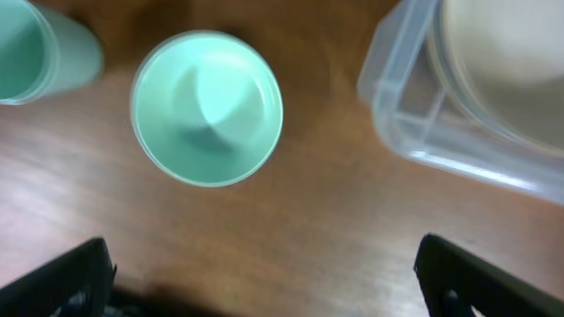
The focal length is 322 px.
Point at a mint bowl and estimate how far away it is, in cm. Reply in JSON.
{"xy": [208, 110], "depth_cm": 29.4}
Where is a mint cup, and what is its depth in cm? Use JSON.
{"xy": [10, 42], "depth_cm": 25.8}
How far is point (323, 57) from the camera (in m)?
0.28
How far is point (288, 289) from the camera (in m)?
0.33
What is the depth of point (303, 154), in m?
0.30
